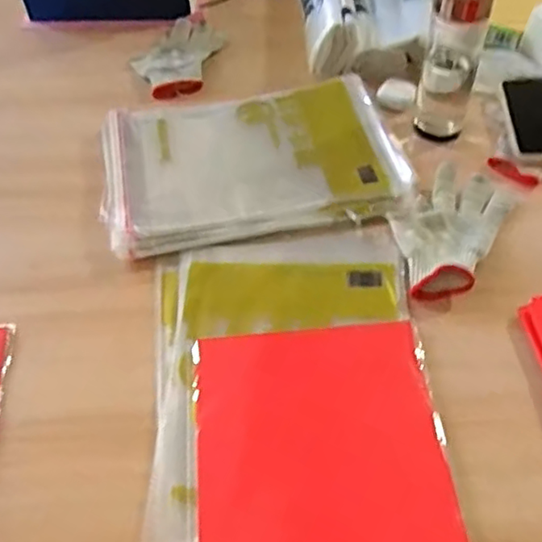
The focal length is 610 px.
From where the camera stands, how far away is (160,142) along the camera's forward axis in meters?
0.767

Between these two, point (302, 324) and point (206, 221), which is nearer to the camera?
point (302, 324)

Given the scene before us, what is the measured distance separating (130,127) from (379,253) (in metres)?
0.359

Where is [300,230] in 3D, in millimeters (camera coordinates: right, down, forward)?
(33, -45, 680)

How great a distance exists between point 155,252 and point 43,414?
20.1 cm

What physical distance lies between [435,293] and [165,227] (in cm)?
29.4

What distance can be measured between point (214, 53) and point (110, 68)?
0.497 ft

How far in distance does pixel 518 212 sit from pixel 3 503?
592 millimetres

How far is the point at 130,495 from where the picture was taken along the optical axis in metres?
0.496

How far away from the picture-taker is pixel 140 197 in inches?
27.24

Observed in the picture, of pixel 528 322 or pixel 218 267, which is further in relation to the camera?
pixel 218 267

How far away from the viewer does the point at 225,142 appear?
0.773 meters

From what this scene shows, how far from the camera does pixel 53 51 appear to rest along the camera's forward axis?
98.1 cm

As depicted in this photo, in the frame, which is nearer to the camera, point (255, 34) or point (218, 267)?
point (218, 267)

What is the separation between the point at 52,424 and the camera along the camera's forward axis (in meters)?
0.544

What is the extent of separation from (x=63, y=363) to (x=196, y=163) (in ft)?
0.953

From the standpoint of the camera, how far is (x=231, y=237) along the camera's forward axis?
2.212 feet

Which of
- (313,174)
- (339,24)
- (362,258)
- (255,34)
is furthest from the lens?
(255,34)

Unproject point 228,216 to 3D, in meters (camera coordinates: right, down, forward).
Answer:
(-0.047, -0.060, 0.691)

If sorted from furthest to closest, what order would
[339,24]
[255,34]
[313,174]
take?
[255,34], [339,24], [313,174]

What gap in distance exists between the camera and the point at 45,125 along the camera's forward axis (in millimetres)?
834

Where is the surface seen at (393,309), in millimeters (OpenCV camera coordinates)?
(123, 38, 605)

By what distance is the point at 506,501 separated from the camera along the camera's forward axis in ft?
1.564
